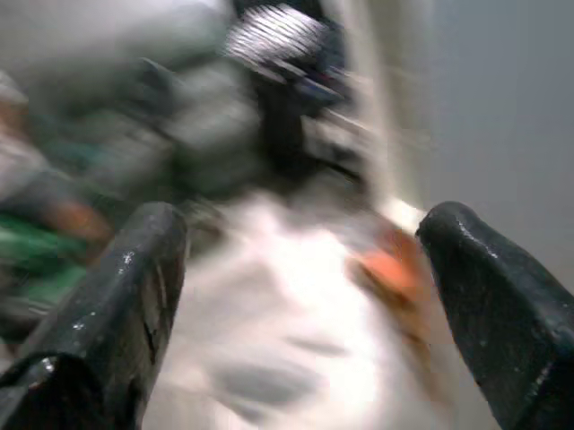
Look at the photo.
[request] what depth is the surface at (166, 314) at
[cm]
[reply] approx. 7.8 centimetres
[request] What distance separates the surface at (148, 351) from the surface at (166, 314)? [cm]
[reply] approx. 1.0 centimetres
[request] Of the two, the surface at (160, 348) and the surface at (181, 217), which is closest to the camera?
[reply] the surface at (160, 348)
